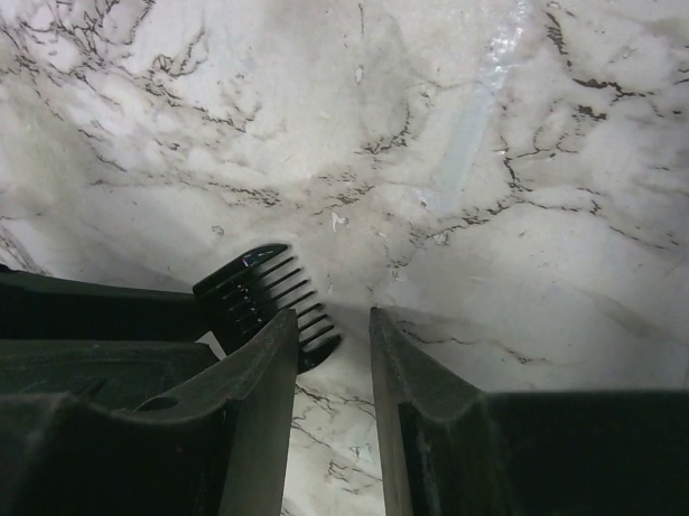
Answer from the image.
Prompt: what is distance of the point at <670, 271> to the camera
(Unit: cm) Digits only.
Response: 11.0

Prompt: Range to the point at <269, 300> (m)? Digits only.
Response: 0.168

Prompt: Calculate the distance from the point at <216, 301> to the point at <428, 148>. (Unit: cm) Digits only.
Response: 10.0

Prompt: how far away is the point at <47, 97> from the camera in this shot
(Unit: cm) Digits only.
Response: 19.1

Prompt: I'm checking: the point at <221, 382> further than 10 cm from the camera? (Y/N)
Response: N

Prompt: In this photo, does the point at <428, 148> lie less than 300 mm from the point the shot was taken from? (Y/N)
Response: Y

